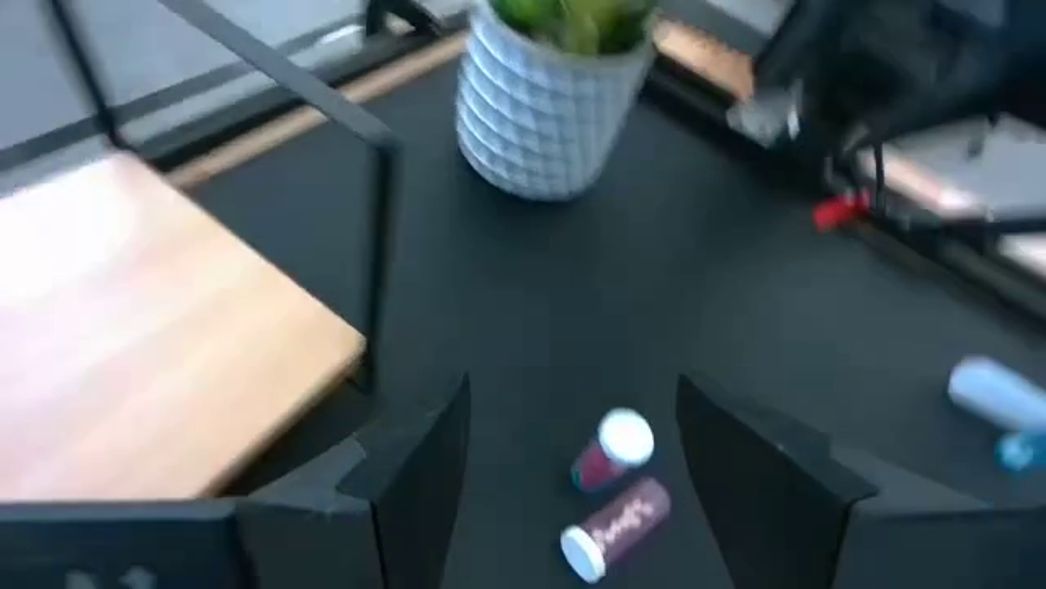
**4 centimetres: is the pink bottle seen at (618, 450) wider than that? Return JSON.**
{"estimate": false}

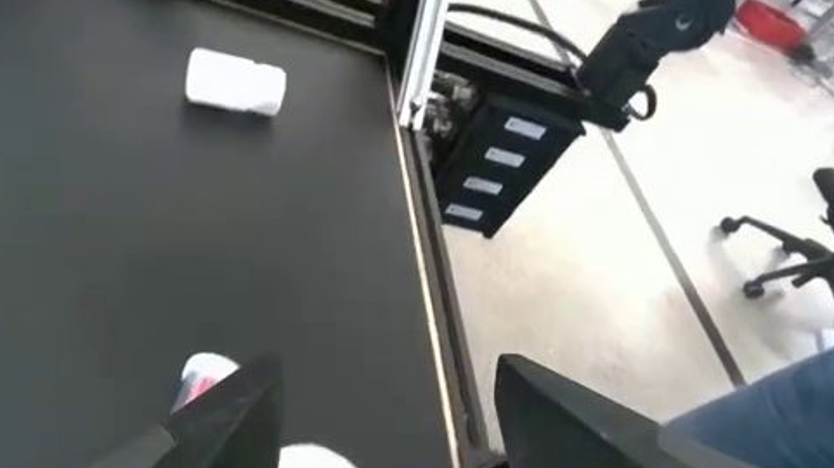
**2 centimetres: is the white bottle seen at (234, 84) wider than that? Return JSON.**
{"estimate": true}

